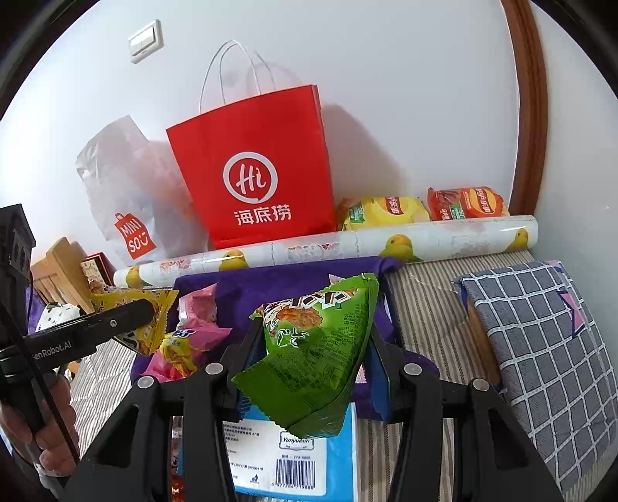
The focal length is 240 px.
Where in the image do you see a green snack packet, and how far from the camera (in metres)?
[313,355], 0.082 metres

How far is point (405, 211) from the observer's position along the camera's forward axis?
39.2cm

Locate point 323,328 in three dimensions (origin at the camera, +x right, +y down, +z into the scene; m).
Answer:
(0.003, 0.025, 0.090)

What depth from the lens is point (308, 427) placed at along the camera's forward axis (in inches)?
3.16

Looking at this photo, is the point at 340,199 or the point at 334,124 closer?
the point at 334,124

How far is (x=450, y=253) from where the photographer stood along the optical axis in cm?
32.9

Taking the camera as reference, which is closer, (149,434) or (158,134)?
(149,434)

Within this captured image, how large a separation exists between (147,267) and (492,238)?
0.621 m

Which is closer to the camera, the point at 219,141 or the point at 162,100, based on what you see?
the point at 219,141

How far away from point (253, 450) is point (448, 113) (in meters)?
0.579

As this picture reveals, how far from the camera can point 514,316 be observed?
0.685 feet

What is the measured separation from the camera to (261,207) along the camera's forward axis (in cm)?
35.8

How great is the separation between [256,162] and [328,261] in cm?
17.5

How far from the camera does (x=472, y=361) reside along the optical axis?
0.218m

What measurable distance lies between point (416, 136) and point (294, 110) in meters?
0.262

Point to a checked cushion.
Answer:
[541, 340]

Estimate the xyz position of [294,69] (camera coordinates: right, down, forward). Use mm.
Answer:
(-34, -341, 316)

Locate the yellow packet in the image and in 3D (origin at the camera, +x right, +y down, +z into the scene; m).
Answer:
(160, 316), at (-0.124, 0.044, 0.160)

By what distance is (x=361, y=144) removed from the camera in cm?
40.7

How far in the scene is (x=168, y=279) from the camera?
1.231 ft

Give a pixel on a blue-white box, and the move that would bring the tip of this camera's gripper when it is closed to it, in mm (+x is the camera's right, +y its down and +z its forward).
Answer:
[301, 455], offset (-10, 108, 6)
